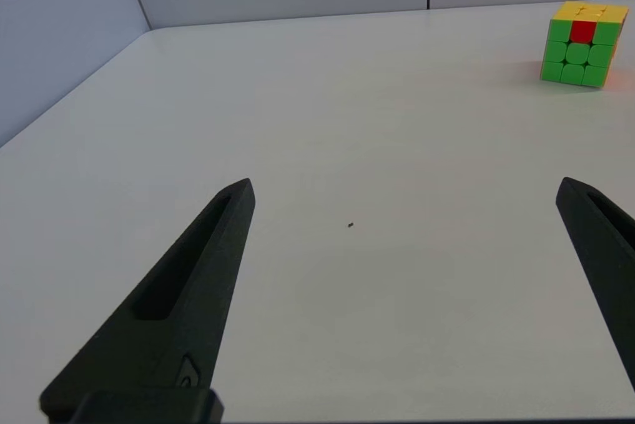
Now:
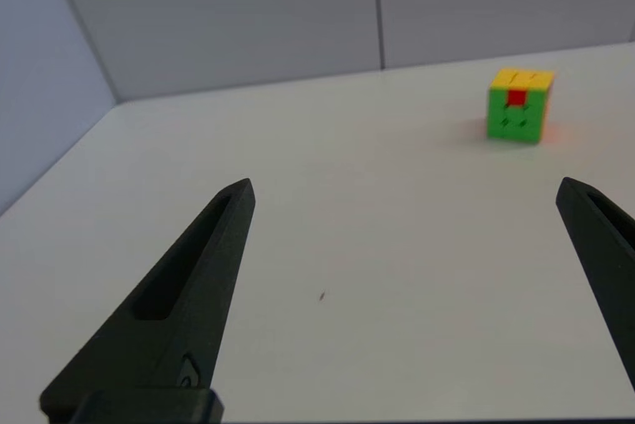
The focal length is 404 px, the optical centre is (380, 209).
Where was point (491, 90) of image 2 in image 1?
[553, 22]
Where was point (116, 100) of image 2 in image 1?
[148, 25]
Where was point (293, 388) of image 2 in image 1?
[313, 318]
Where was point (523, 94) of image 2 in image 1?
[592, 26]
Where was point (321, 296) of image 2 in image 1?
[349, 228]
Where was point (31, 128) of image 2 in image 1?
[60, 43]
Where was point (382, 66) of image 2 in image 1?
[428, 7]
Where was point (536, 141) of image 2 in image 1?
[598, 87]
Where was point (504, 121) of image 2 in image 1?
[564, 61]
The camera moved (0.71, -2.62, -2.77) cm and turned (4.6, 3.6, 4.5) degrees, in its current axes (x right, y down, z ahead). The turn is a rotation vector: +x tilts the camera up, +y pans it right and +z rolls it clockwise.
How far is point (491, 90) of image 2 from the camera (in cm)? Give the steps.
Match in image 1: (553, 22)
Lens distortion: small
Without the rotation = (553, 22) rotated by (-4.6, -3.6, -4.5) degrees = (506, 53)
Disparity in y = 53 - 90 = -37 px
Pixels from centre = 53 - 209 = -156 px
Depth = (focal length × move down - pixels from centre × move ahead) / disparity = (404 × (-2.62) - (-156) × (-2.77)) / (-37) = (-1058.48 - 432.12) / (-37) = -1490.6 / (-37) = 40.3 cm
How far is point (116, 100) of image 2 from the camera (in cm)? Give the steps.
Match in image 1: (148, 25)
Lens distortion: small
Without the rotation = (148, 25) rotated by (-4.6, -3.6, -4.5) degrees = (108, 76)
Disparity in y = 76 - 100 = -24 px
Pixels from centre = 76 - 209 = -133 px
Depth = (focal length × move down - pixels from centre × move ahead) / disparity = (404 × (-2.62) - (-133) × (-2.77)) / (-24) = (-1058.48 - 368.41) / (-24) = -1426.89 / (-24) = 59.5 cm
